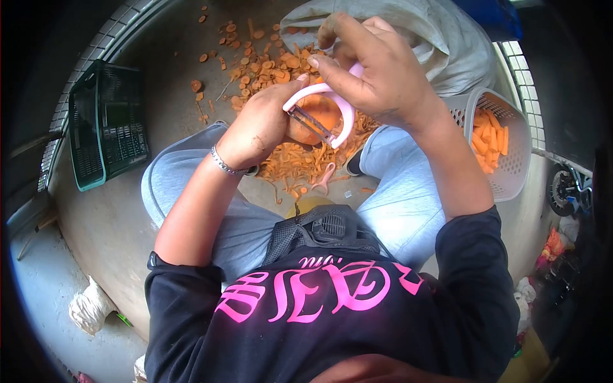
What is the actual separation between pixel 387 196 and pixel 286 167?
0.433m

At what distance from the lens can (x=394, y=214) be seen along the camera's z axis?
0.343m

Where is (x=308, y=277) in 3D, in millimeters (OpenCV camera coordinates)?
(1, 100, 216)

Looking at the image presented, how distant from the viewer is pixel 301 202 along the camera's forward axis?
78.6 centimetres

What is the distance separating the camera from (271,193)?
2.522 ft

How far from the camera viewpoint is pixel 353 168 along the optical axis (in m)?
0.706

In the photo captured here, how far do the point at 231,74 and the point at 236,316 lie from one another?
0.747 meters

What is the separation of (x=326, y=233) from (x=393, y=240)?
141mm

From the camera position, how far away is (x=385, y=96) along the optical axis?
0.412ft

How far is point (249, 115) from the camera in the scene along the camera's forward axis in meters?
0.159

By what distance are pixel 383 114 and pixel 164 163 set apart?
331 millimetres

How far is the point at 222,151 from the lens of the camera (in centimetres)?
16.8

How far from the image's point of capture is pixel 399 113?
13.9 cm

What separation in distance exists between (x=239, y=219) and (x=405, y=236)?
1.003ft

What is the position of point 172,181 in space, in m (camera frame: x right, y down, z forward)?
(-0.219, -0.017, 0.263)

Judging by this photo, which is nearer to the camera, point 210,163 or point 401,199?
point 210,163

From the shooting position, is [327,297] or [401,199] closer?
[327,297]

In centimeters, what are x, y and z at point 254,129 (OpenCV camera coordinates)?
(-4.6, -5.4, 15.9)

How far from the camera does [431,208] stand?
30.0 cm

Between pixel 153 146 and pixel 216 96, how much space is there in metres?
0.367
